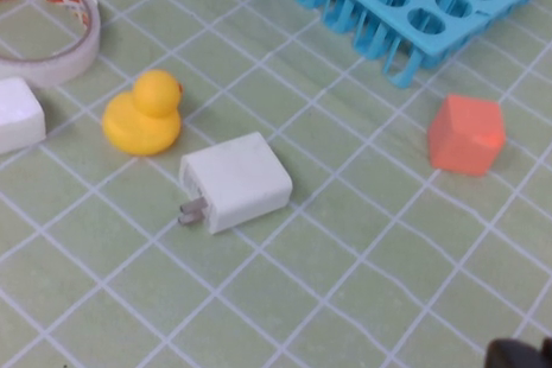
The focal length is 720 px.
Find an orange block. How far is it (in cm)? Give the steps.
Pixel: (465, 133)
Edge pixels: (427, 129), (505, 142)
Size in the image = sqrt((505 - 427)**2 + (142 - 129)**2) = 79 px
Actual size ~ 5.3 cm
Depth = focal length * actual size / size in the image = 720 * 5.3 / 79 = 48.3 cm
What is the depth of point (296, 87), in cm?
51.0
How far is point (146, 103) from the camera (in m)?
0.43
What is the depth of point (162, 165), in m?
0.45
